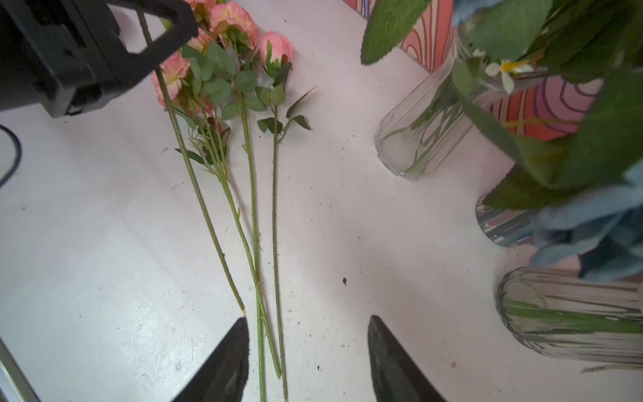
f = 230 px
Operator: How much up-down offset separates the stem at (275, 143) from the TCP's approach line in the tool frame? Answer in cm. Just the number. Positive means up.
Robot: 0.7
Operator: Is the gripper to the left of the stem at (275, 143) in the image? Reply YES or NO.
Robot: NO.
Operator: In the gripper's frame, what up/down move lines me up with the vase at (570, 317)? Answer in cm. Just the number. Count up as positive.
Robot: -12.8
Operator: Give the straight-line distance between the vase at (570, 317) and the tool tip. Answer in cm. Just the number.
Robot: 32.9
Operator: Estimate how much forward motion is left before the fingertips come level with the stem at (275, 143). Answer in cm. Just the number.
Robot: 28.5
